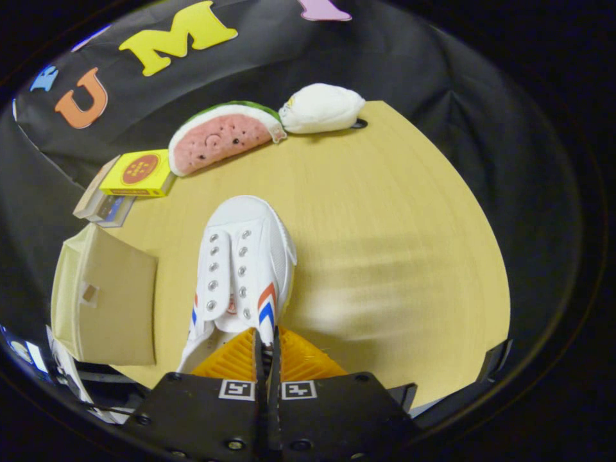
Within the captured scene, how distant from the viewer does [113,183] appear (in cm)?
39.5

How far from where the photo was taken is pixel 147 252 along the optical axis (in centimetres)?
35.3

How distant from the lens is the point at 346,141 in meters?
0.41

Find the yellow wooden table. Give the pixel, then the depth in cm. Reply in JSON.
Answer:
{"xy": [397, 212], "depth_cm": 30.6}

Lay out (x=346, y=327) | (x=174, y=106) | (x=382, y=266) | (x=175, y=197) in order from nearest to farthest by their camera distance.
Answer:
(x=346, y=327) < (x=382, y=266) < (x=175, y=197) < (x=174, y=106)

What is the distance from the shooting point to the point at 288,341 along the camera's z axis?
0.361 ft

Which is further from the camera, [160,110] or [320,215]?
[160,110]

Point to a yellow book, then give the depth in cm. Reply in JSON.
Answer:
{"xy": [138, 172], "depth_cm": 42.6}

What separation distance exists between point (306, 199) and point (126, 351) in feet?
1.44

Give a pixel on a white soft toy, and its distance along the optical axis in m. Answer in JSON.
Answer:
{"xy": [321, 108], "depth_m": 0.346}

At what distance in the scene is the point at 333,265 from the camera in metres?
0.28

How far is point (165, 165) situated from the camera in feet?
1.46

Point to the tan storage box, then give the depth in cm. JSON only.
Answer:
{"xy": [111, 301], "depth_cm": 19.4}

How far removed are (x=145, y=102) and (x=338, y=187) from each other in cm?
75.7

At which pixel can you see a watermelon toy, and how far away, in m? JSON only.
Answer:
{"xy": [221, 136], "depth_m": 0.383}

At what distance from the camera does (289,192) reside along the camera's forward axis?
365mm

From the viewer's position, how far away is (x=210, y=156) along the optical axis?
1.343ft

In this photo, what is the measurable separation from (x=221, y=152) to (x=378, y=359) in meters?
0.53

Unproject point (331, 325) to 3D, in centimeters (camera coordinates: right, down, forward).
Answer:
(3.3, 13.2, 23.1)

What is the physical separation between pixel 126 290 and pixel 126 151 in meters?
0.77

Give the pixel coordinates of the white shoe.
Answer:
(242,269)

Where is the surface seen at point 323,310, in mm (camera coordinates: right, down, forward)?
(22, 115, 245)

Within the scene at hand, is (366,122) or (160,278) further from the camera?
(366,122)
